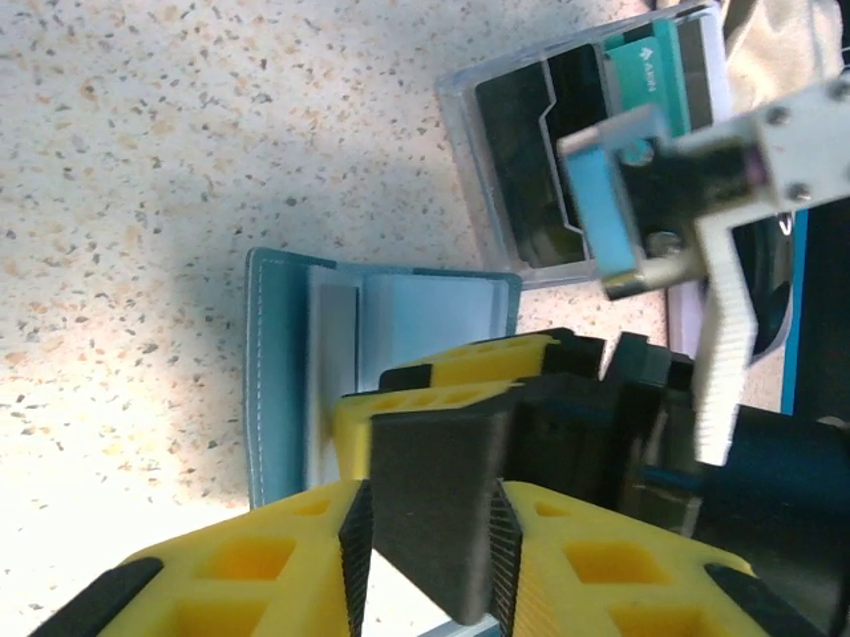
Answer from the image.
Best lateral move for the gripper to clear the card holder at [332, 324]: right.
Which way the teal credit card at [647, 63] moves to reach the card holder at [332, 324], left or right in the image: left.
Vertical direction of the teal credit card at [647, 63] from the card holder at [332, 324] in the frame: up
